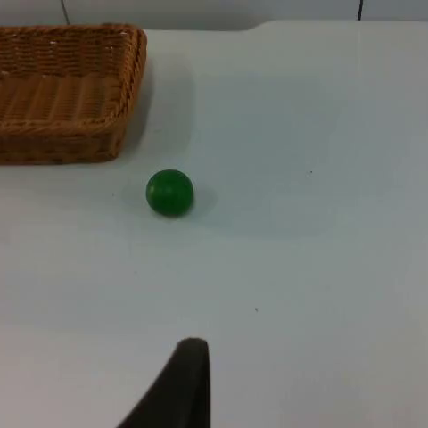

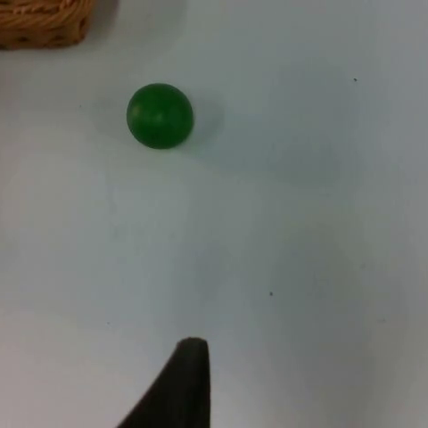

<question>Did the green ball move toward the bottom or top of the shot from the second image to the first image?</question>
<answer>bottom</answer>
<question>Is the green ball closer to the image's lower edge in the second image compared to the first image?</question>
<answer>no</answer>
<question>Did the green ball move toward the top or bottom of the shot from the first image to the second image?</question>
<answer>top</answer>
